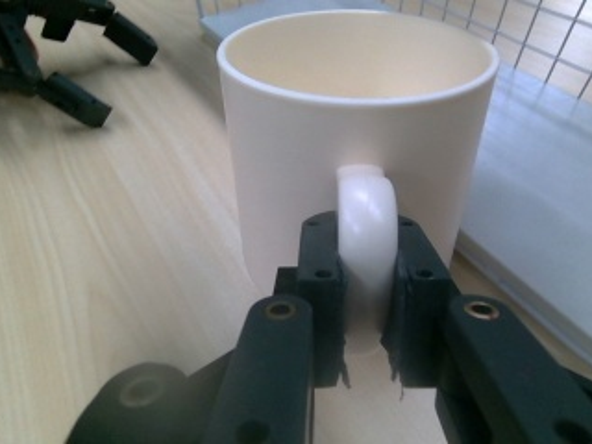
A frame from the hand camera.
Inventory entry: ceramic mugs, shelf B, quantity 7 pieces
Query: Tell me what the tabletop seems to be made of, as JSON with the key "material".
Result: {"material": "wood"}
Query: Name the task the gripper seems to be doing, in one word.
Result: Grasping
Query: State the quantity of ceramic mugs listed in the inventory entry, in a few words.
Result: 7 pieces
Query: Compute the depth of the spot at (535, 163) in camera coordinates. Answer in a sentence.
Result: The spot at (535, 163) sits about 22.7 cm away.
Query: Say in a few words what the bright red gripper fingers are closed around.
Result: The fingers are black, around a mug handle.
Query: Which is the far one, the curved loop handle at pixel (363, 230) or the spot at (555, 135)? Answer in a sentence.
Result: That would be the spot at (555, 135).
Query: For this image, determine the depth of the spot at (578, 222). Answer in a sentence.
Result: It's 19.6 cm away.
